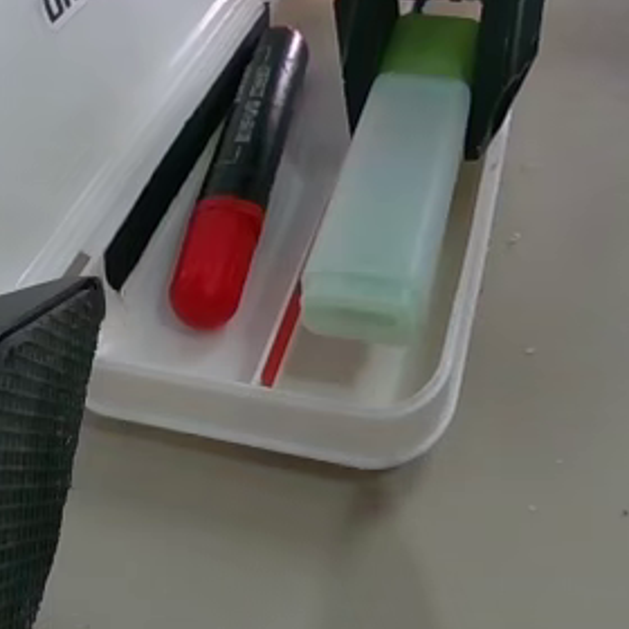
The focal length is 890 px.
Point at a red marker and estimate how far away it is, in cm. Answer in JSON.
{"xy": [234, 185], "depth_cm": 23.2}
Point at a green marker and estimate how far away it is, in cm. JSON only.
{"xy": [392, 198], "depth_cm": 20.4}
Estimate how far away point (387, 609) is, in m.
0.17
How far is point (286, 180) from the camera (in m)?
0.26
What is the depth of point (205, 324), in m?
0.21
